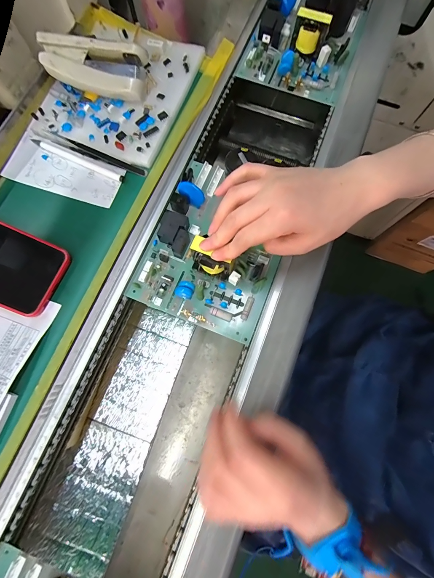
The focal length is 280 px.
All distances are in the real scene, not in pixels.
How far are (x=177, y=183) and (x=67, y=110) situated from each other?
0.17 m

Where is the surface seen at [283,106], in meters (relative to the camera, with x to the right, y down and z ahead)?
(0.107, -0.293, 0.449)

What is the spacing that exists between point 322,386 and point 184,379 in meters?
0.19

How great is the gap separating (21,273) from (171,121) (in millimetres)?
241

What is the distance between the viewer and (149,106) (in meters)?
0.34

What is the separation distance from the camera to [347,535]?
21.1 cm

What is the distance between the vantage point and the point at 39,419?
0.837ft

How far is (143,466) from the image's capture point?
13.77 inches

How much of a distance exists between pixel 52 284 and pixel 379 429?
399 millimetres

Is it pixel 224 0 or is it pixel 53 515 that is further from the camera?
pixel 224 0

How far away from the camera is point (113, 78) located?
1.048 feet

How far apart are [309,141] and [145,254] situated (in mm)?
346

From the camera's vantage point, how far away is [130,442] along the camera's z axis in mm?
354

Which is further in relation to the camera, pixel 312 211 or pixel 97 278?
pixel 97 278

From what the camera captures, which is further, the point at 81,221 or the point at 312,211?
the point at 81,221

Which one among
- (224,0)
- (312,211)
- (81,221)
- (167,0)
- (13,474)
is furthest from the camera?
(224,0)

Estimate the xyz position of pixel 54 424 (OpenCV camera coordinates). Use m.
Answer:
(-0.154, 0.129, 0.266)

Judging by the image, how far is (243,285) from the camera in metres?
0.31

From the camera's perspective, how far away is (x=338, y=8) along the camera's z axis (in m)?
0.37

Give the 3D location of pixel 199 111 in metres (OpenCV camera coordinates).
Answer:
(-0.023, -0.227, 0.358)

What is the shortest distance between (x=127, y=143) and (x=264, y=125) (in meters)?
0.27

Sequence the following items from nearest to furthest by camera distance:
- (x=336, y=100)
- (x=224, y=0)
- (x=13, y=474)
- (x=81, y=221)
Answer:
(x=13, y=474)
(x=81, y=221)
(x=336, y=100)
(x=224, y=0)

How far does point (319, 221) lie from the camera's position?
224mm
